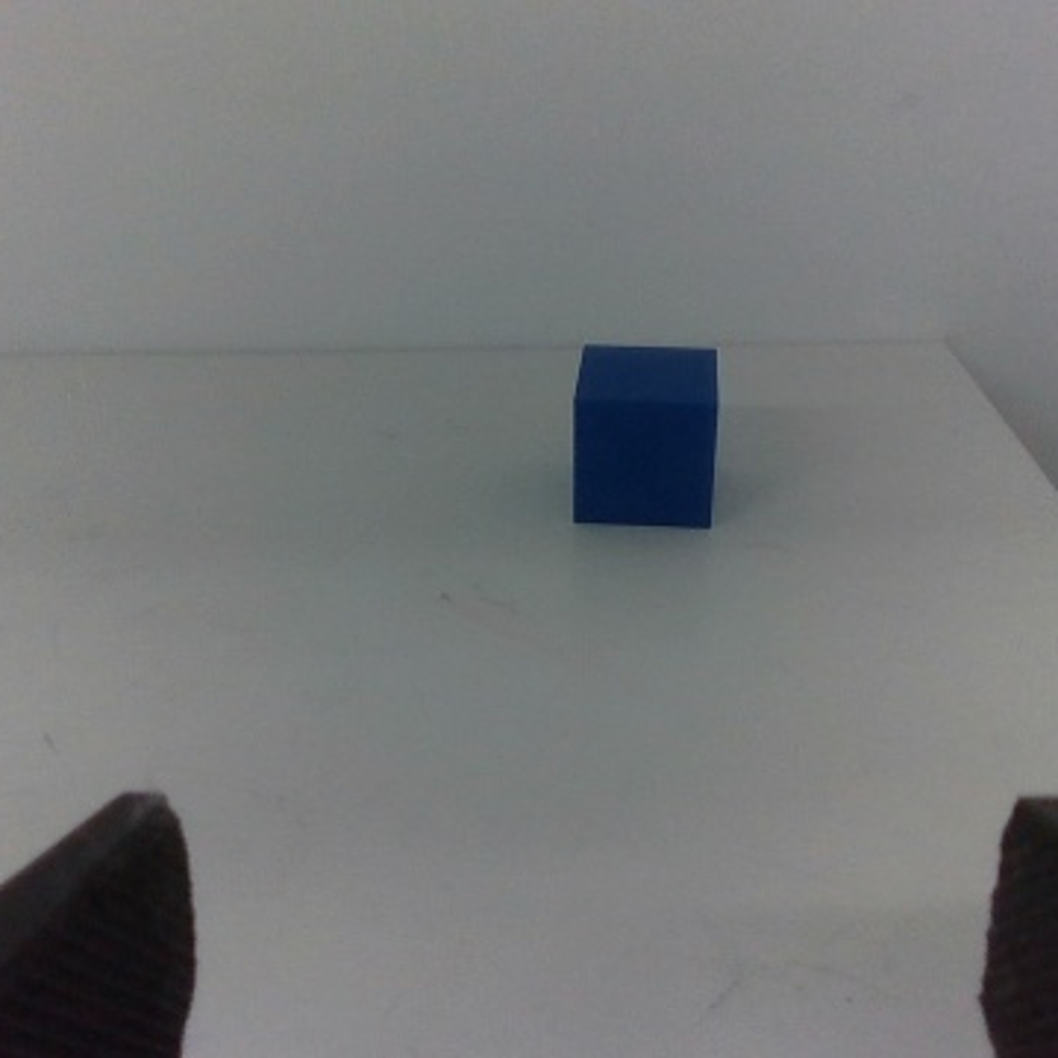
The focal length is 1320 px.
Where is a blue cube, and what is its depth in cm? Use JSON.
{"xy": [648, 386], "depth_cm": 47.1}
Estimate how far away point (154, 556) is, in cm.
47.7
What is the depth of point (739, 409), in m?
0.579
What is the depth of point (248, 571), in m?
0.467
